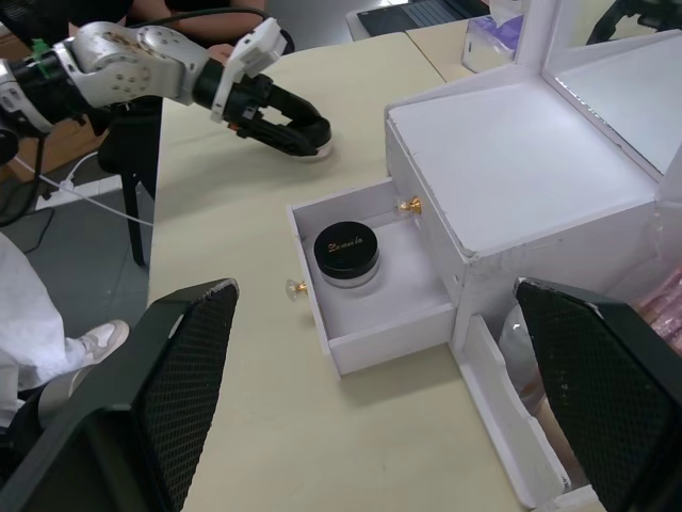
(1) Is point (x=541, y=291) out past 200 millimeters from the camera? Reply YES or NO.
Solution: NO.
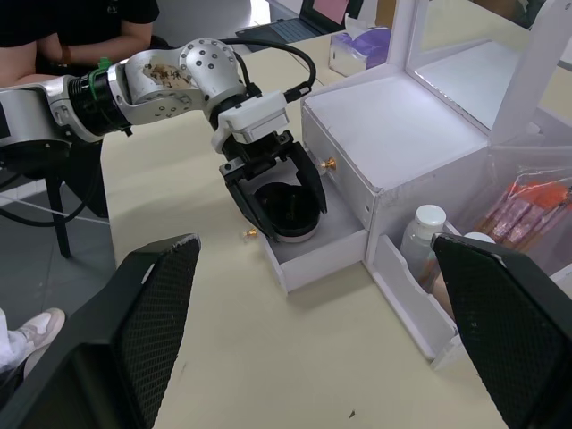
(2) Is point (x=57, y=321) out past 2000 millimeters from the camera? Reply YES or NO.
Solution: NO.
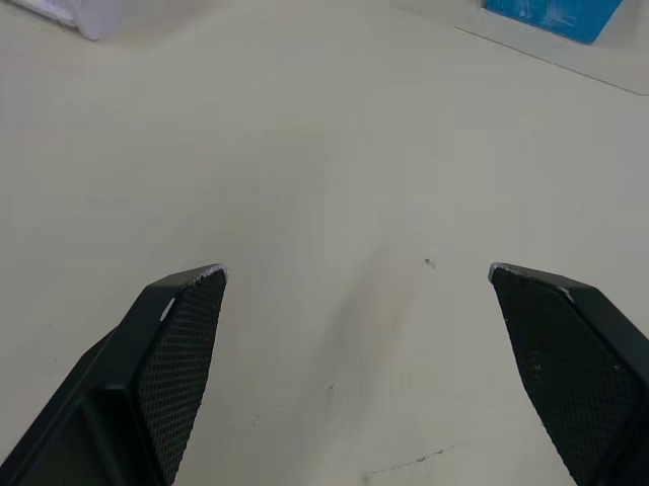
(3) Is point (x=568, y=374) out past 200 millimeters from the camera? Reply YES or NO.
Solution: NO.
